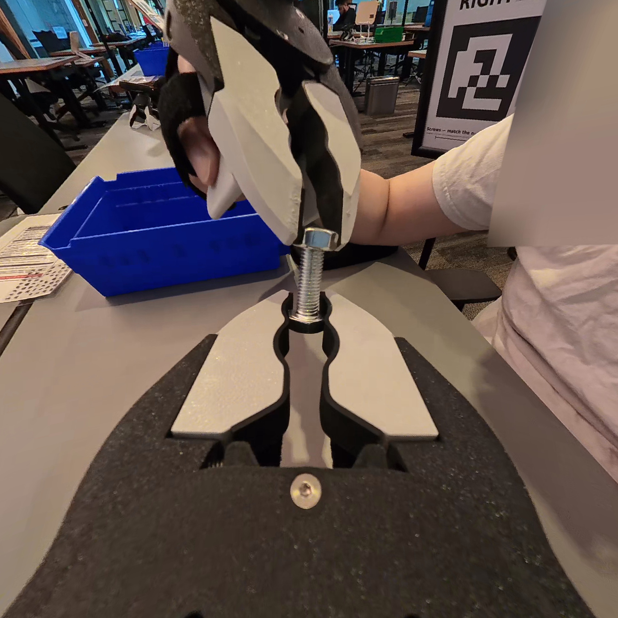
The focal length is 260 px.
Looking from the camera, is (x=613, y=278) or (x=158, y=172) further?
(x=158, y=172)

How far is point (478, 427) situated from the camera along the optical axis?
66mm

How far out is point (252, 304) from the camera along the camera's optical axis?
1.203 ft

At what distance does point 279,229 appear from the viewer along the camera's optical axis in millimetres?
95

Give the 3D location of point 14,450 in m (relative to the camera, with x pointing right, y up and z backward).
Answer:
(-0.280, -0.135, -0.247)

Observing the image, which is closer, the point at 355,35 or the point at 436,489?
the point at 436,489

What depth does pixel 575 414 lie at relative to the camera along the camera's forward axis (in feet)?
0.868

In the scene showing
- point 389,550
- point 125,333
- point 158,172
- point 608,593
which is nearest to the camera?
point 389,550

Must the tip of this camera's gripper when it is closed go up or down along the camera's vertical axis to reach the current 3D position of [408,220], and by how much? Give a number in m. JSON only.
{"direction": "up", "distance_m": 0.117}

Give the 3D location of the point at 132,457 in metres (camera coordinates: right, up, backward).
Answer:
(-0.039, -0.033, -0.057)

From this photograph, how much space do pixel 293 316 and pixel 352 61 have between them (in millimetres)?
5457

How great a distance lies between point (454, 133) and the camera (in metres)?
0.629

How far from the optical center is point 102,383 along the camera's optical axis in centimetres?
29.1

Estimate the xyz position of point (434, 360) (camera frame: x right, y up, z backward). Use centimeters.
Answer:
(14.4, -5.9, -29.8)

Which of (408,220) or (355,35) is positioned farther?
(355,35)

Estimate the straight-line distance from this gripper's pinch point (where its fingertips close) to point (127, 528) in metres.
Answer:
0.114

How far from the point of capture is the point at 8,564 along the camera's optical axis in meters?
0.193

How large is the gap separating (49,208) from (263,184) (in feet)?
2.925

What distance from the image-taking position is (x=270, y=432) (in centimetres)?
7.2

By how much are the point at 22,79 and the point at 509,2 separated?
4.635 m

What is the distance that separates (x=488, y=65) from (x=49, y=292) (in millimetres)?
894

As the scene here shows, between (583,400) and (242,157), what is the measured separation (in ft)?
1.164

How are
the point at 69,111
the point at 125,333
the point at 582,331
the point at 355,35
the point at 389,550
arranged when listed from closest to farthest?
1. the point at 389,550
2. the point at 582,331
3. the point at 125,333
4. the point at 69,111
5. the point at 355,35

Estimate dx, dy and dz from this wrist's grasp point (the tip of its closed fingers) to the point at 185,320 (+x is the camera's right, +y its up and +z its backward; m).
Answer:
(-0.166, -0.023, -0.206)

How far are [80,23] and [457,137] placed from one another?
765.9 centimetres

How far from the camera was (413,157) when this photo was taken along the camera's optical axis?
101.98 inches

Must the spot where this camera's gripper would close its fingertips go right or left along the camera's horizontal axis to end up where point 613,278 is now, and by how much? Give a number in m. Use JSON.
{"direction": "right", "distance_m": 0.268}
